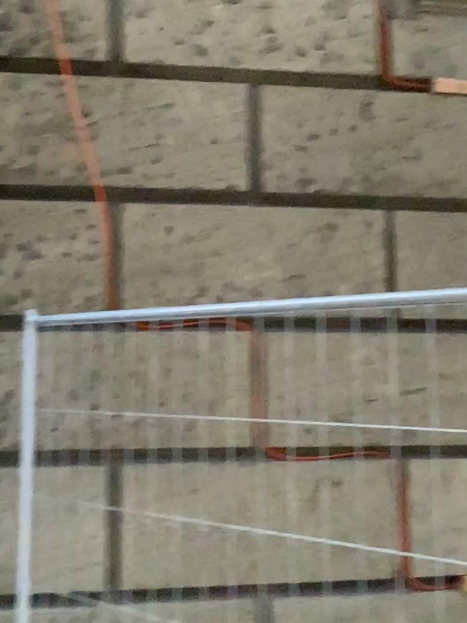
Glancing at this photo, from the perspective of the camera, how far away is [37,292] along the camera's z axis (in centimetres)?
374

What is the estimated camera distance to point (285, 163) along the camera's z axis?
156 inches

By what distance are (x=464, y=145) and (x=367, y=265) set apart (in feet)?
2.15

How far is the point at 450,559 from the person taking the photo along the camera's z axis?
3969mm

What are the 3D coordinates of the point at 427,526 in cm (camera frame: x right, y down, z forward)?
(76, 84, 394)

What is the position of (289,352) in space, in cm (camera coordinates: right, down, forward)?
(22, 16, 379)

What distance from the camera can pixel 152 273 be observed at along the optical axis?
12.4 feet

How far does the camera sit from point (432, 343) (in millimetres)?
3981

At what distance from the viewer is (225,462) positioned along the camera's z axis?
365cm

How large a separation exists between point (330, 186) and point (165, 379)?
3.41 feet

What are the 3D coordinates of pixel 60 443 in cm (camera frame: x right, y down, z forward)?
(-65, 50, 370)

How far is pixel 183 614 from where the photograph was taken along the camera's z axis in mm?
3634

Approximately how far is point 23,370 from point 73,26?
1.44m

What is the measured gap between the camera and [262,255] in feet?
12.8

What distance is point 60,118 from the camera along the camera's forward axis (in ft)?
12.4
